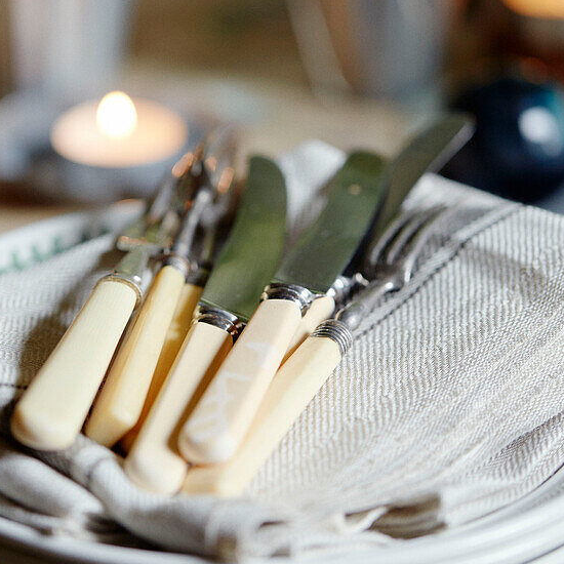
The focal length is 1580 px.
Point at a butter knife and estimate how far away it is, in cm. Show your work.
Pixel: (212, 325)
Edge pixels: (145, 487), (277, 166)
Apparent size = √((277 − 145)² + (487 − 166)²) = 347 px
Physical size ≈ 10.5 cm
Distance = focal length × physical size ÷ apparent size = 1580 × 10.5 ÷ 347 = 47.8 cm
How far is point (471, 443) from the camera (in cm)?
45.2
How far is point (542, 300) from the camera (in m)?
0.50
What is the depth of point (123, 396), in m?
0.44
